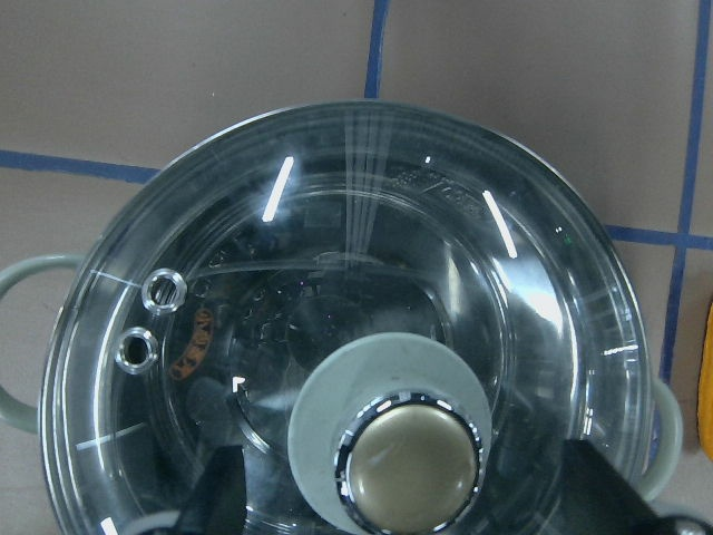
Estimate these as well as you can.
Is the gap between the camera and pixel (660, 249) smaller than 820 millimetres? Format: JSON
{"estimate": true}

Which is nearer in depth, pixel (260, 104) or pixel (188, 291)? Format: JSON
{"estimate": "pixel (188, 291)"}

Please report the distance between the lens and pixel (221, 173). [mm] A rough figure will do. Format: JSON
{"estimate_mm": 196}

